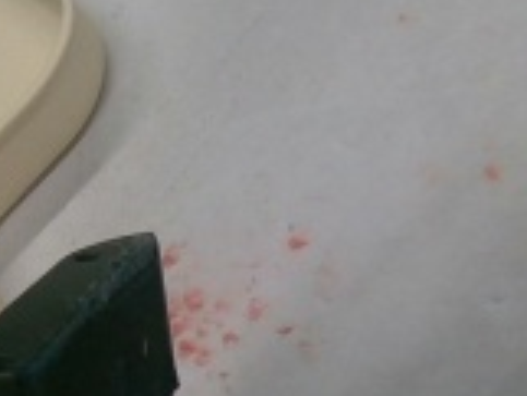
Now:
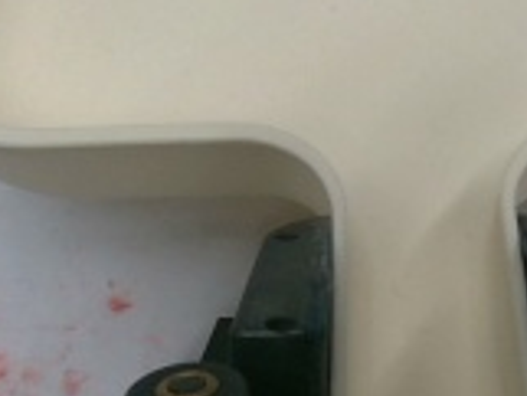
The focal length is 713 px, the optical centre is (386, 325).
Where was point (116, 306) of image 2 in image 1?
[294, 245]
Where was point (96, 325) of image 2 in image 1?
[277, 262]
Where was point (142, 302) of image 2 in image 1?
[317, 241]
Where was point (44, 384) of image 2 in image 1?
[232, 313]
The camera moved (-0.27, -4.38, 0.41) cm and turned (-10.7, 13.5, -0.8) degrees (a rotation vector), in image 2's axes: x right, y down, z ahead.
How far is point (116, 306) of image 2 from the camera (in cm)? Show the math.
In image 1: (294, 245)
Lens distortion: small
Corrected for the turn = (294, 245) rotated by (10.7, -13.5, 0.8) degrees = (108, 93)
Disparity in y = 93 - 306 = -213 px
Pixels from centre = 93 - 325 = -232 px
Depth = (focal length · move down - pixels from centre · move ahead) / disparity = (713 · (-4.38) - (-232) · 0.41) / (-213) = (-3122.94 - (-95.12)) / (-213) = -3027.82 / (-213) = 14.2 cm
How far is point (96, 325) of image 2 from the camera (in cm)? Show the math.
In image 1: (277, 262)
Lens distortion: small
Corrected for the turn = (277, 262) rotated by (10.7, -13.5, 0.8) degrees = (89, 111)
Disparity in y = 111 - 325 = -214 px
Pixels from centre = 111 - 325 = -214 px
Depth = (focal length · move down - pixels from centre · move ahead) / disparity = (713 · (-4.38) - (-214) · 0.41) / (-214) = (-3122.94 - (-87.74)) / (-214) = -3035.2 / (-214) = 14.2 cm
